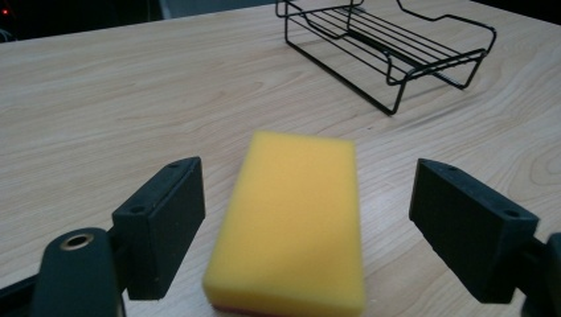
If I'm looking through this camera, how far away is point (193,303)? Around 14.5 cm
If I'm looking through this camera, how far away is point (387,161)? Around 22.2 cm
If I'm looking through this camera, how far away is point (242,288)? Around 12.1 cm
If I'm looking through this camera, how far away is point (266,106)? Around 27.3 cm
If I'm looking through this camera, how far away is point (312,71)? Around 32.4 cm
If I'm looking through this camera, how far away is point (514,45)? Around 39.5 cm
